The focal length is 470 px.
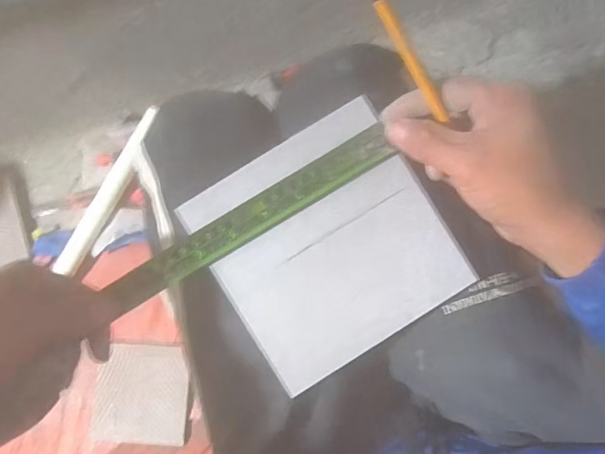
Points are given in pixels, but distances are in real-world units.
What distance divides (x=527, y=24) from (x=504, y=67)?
8.6cm

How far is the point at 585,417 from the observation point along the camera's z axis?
0.33m

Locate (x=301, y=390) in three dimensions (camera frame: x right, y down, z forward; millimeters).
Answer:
(0, 110, 319)

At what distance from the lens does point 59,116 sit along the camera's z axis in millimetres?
719

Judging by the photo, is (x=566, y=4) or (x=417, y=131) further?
(x=566, y=4)

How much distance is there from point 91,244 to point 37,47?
0.32 m

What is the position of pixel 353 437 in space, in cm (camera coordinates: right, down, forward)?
(3.9, 16.0, 35.9)

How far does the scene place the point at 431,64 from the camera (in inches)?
31.29

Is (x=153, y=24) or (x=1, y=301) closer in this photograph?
(x=1, y=301)

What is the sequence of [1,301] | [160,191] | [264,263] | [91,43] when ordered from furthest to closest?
[91,43] > [160,191] > [264,263] > [1,301]

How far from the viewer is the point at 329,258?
31.9cm

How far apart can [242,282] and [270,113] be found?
0.13 meters

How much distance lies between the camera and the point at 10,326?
26.4cm

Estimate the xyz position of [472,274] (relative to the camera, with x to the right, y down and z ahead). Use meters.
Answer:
(0.115, 0.032, 0.319)

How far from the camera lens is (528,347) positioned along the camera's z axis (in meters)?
0.33

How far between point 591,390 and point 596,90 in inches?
23.62

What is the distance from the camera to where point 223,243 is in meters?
0.32

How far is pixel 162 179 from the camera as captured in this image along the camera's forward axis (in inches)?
14.07

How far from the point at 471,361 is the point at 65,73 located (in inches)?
23.53

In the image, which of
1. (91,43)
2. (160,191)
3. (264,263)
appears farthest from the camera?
(91,43)

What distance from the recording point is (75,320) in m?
0.30

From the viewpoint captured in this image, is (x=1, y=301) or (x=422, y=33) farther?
(x=422, y=33)

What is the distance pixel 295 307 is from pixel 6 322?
16.7 cm
